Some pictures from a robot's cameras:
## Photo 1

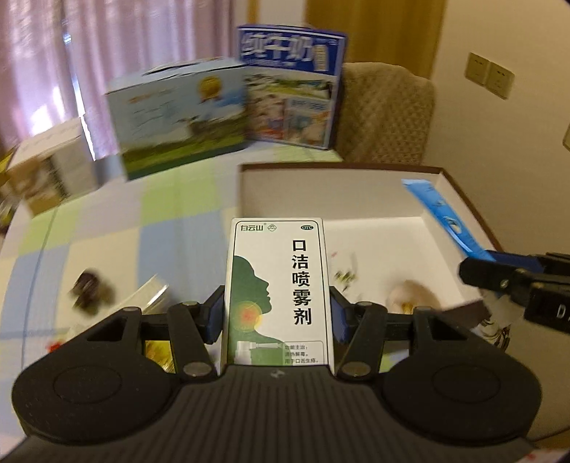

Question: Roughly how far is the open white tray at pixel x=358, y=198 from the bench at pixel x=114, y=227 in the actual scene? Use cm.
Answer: 42.8 cm

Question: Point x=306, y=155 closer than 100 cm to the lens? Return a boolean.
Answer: true

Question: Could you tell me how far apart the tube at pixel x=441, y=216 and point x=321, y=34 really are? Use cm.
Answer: 45.3 cm

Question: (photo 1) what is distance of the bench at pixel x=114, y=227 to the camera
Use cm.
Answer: 41.7 cm

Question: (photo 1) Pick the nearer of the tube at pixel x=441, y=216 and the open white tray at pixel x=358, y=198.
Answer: the tube

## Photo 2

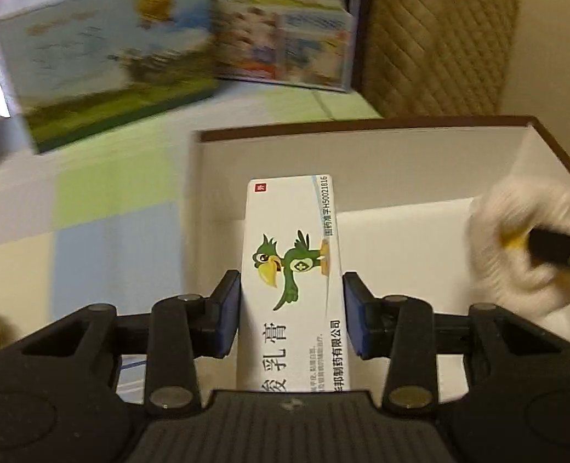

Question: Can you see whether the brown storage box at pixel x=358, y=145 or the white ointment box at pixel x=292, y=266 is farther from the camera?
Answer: the brown storage box

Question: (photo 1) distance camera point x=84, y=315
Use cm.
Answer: 30.2 cm

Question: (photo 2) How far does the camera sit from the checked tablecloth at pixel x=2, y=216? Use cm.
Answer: 41.4 cm

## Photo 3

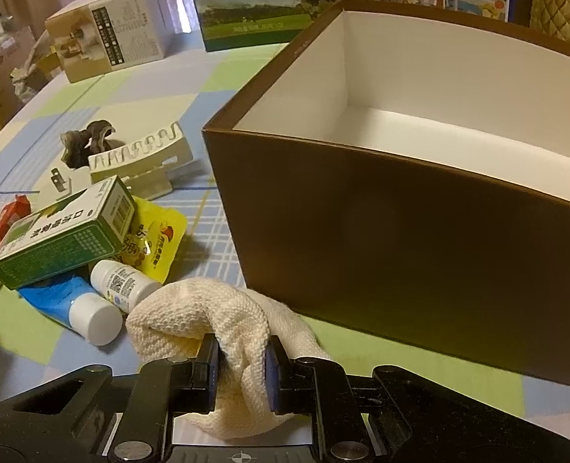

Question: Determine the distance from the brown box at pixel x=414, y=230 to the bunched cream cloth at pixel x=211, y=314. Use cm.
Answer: 8.4 cm

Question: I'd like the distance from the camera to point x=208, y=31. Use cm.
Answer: 50.3 cm

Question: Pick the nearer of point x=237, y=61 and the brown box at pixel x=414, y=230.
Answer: the brown box at pixel x=414, y=230

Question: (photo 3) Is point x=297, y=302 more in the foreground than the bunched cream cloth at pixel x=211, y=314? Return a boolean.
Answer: false

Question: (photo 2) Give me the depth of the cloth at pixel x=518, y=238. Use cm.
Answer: 18.3 cm

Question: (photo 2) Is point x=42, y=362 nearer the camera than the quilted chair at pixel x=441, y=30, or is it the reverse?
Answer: point x=42, y=362

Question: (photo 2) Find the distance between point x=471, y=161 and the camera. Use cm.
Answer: 39.6 cm

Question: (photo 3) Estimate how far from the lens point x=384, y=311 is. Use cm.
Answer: 18.1 cm

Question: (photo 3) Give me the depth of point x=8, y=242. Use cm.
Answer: 22.7 cm

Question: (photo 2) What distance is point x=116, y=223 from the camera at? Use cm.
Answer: 41.9 cm

